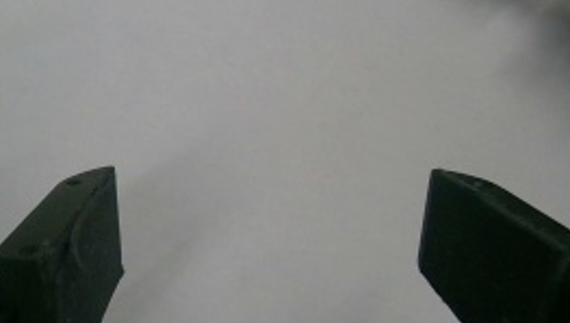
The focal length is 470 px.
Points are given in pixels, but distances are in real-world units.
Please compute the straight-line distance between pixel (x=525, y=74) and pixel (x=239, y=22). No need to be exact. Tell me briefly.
Best guess: 21 centimetres.

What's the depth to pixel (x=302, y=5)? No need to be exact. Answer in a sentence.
I'd say 27 centimetres.

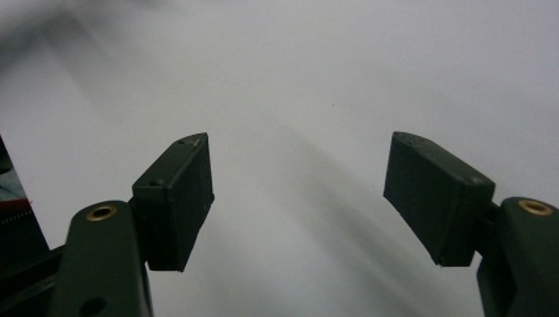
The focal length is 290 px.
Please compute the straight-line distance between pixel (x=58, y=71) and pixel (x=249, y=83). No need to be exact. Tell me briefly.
Best guess: 21 centimetres.

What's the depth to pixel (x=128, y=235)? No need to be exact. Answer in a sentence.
I'd say 6 centimetres.

